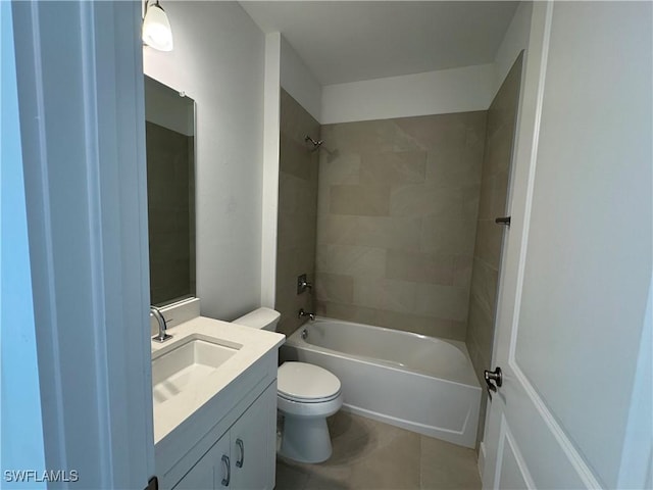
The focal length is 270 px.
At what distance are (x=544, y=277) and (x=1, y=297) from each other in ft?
3.25

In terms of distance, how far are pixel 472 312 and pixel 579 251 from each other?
5.75 ft

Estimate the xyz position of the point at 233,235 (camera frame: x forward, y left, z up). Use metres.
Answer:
(1.69, 0.59, 0.06)

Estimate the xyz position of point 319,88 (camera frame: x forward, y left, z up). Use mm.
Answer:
(2477, 61, 1452)

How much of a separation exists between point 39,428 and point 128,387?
88 millimetres

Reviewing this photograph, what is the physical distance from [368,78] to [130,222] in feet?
8.22

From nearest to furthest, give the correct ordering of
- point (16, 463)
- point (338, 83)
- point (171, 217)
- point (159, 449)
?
point (16, 463) < point (159, 449) < point (171, 217) < point (338, 83)

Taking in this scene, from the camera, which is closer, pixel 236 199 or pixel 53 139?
pixel 53 139

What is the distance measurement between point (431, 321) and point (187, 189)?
2160 mm

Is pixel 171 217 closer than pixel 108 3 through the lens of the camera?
No

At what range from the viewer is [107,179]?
34cm

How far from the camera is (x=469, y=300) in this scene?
2.24 m

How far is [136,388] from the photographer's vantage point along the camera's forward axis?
1.31 ft

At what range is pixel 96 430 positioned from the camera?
35 cm

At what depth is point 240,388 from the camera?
979 millimetres

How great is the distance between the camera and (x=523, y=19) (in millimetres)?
1405

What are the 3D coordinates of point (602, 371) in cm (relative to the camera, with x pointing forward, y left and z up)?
(46, -48, -22)

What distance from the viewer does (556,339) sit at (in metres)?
0.60

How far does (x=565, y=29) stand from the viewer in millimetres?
649

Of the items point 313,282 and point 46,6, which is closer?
point 46,6

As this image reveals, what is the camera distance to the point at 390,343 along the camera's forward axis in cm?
249

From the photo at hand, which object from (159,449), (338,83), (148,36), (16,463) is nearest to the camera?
(16,463)

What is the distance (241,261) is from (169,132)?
84 centimetres
